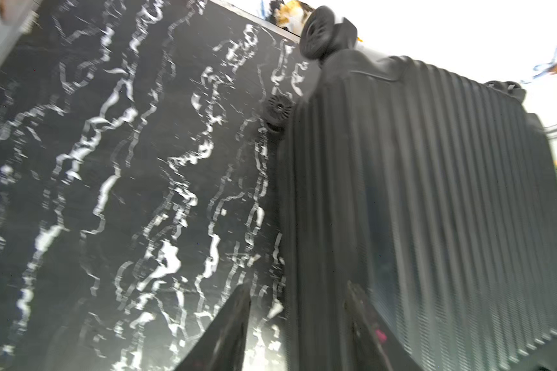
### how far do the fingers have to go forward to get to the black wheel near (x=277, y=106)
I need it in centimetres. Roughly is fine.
about 34 cm

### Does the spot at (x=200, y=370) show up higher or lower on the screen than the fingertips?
lower

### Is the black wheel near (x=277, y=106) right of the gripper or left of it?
left

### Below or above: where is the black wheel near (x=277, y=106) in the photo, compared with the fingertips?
above

